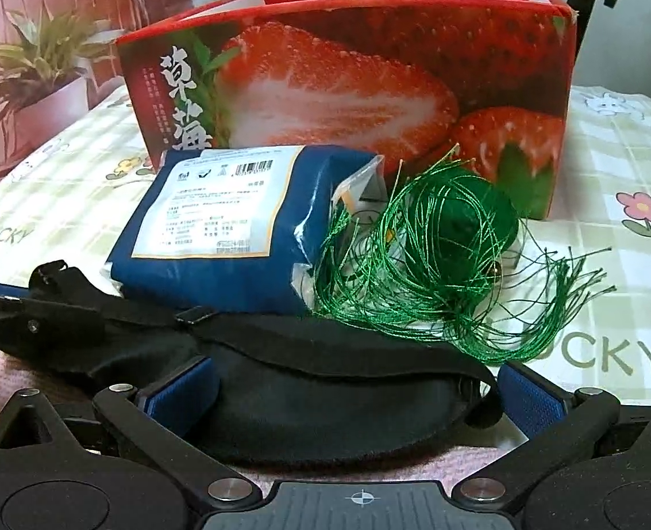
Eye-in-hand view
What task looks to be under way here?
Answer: The gripper seems to be reaching for the black fabric item, though the exact goal isn't clear.
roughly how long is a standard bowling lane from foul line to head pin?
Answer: It's about 18.3 metres, or 60 feet.
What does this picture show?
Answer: A gripper's view of some household items on patterned fabric, including a strawberry-print box, a blue packet, shiny green strands and a black fabric item.
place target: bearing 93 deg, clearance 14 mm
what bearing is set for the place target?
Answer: 93 degrees
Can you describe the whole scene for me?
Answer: A red box printed with strawberries stands at the back on a pale checked cloth with cartoon prints. In front of it are a dark blue packet with a white label, a tangle of shiny green string-like strands and a black fabric item with a strap. The dark gripper jaws with blue pads come in along the bottom edge.
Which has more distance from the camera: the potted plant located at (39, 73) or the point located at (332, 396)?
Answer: potted plant
